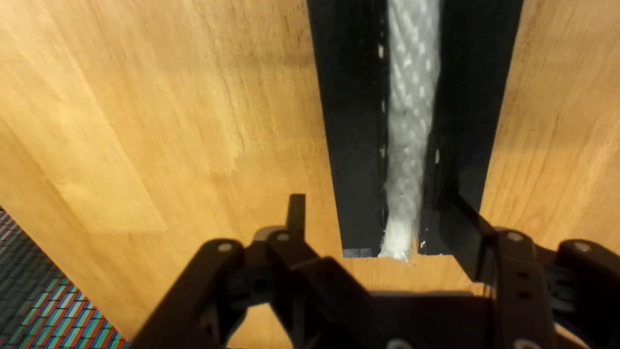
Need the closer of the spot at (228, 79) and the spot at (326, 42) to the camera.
the spot at (326, 42)
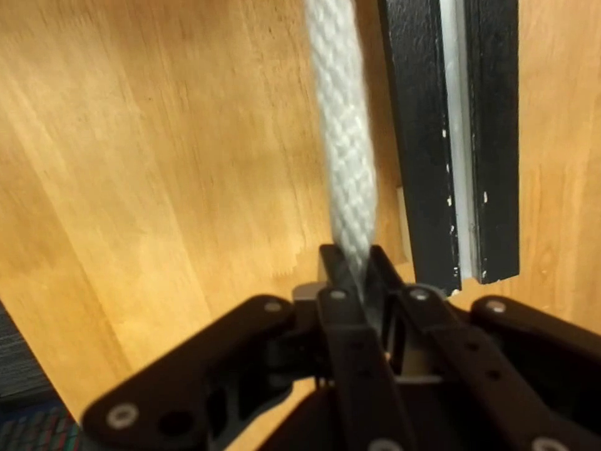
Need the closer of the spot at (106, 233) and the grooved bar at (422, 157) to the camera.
the grooved bar at (422, 157)
